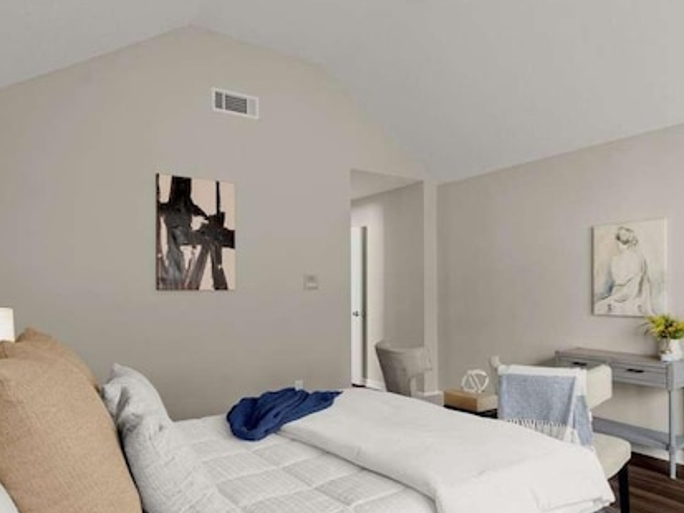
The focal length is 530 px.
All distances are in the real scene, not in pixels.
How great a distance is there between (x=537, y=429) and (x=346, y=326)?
2537 mm

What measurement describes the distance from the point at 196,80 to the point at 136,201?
104 centimetres

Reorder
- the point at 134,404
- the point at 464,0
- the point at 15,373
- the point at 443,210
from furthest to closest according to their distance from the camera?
the point at 443,210 > the point at 464,0 > the point at 134,404 > the point at 15,373

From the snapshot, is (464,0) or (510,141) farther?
(510,141)

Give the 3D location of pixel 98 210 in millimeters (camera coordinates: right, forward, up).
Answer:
(-1633, 3835, 302)

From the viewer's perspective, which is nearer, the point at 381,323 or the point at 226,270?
the point at 226,270

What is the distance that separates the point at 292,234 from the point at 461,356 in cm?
213

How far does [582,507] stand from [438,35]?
3.33m

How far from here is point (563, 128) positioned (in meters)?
4.04

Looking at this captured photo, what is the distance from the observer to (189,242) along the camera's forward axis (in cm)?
410

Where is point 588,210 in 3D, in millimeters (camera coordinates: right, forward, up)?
(1974, 4009, 364)

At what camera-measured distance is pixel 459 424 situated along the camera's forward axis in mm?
2064

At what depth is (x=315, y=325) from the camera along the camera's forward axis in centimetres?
460

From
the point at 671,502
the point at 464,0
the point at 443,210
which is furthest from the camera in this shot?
the point at 443,210

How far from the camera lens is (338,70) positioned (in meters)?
4.78

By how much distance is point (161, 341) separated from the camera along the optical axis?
397 cm

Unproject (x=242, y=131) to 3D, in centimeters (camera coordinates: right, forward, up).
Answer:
(-77, 439, 99)

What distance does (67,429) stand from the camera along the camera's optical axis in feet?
3.93

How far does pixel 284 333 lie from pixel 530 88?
9.04 feet

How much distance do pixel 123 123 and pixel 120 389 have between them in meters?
2.79

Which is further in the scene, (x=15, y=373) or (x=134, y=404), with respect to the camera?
(x=134, y=404)

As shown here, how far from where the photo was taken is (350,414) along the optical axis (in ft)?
7.43

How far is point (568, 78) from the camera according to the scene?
3.64 m
